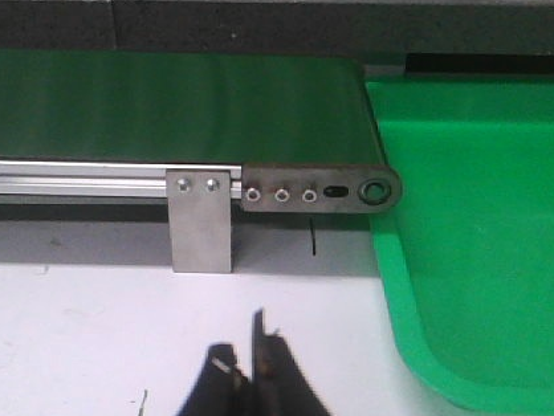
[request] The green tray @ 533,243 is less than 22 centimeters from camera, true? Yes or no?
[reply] No.
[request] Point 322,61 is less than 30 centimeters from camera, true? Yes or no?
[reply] No.
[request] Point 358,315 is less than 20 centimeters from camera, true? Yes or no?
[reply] No.
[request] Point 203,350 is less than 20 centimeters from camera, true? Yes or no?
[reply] No.
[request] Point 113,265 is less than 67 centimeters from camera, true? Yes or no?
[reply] Yes.
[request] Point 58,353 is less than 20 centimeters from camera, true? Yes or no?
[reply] No.
